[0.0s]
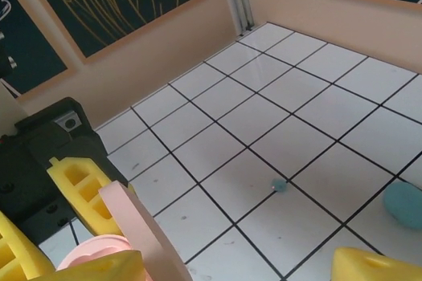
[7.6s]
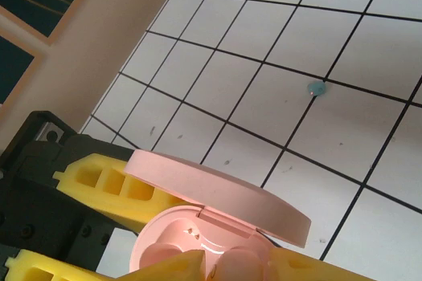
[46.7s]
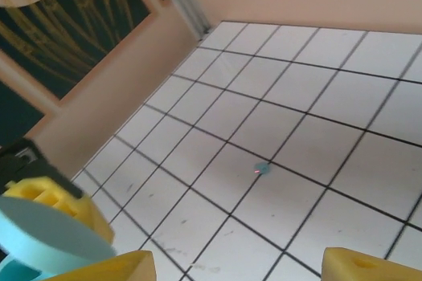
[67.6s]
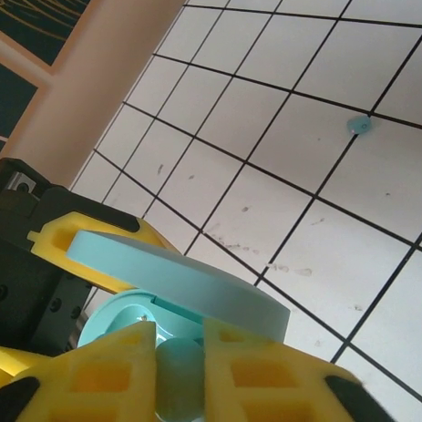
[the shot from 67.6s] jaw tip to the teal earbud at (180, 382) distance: 1.8 centimeters
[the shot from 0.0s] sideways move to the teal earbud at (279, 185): right: 6.5 centimeters
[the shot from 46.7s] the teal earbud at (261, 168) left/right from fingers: right: 4.2 centimeters
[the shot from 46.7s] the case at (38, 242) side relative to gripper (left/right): left
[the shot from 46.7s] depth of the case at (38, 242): 11.2 centimeters
